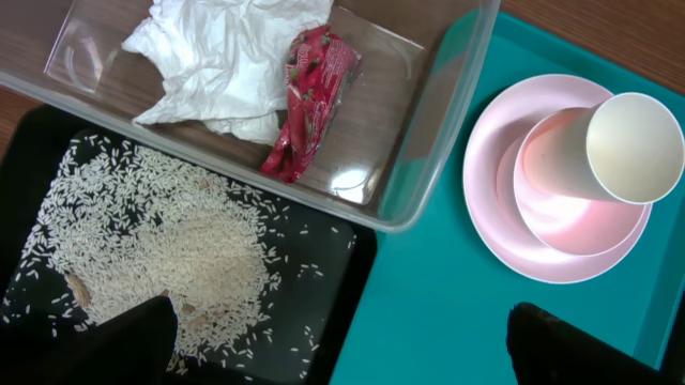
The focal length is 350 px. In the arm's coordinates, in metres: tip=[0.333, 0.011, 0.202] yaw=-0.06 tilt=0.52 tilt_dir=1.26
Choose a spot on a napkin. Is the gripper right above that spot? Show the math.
Napkin: pixel (230, 54)
Going straight down, the gripper lands at: (309, 242)
Offset right in the picture ≈ -0.062 m
Offset up in the picture ≈ 0.146 m
Picture right, in the arm's axes = (cos(yaw), sin(yaw)) = (cos(-0.06), sin(-0.06)) = (0.998, -0.060)
Picture up, in the arm's axes = (-sin(yaw), cos(yaw)) = (0.060, 0.998)
Move = offset right × picture right + offset up × picture up = -0.062 × (0.998, -0.060) + 0.146 × (0.060, 0.998) = (-0.053, 0.149) m
Target = tip + move = (0.333, 0.011) + (-0.053, 0.149) = (0.280, 0.160) m
Length of the move = √((-0.053)² + 0.149²) = 0.158 m
Lined up (within 0.02 m)? 0.158 ≥ 0.02, so no
